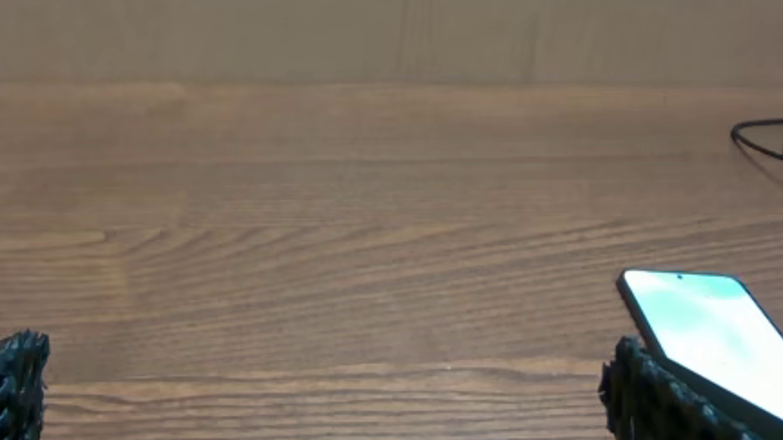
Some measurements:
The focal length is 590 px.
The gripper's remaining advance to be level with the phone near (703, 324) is 19cm.
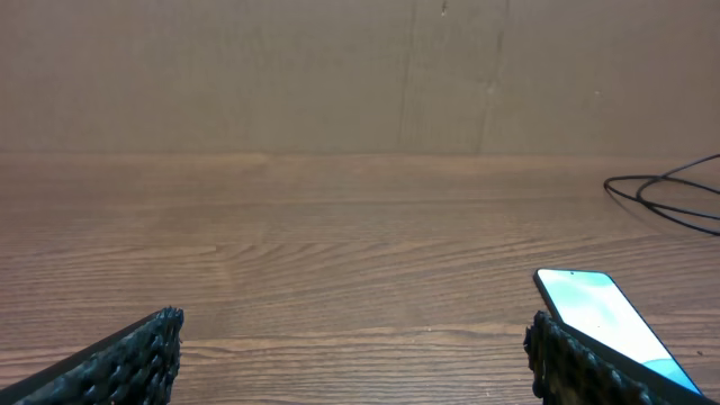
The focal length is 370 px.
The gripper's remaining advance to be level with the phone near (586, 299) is 19cm.
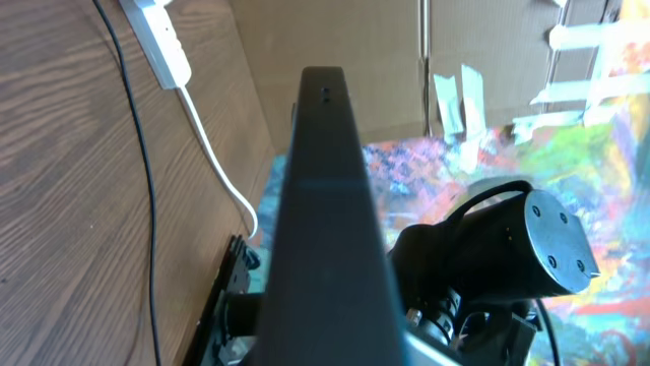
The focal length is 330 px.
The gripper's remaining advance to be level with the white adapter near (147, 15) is 38cm.
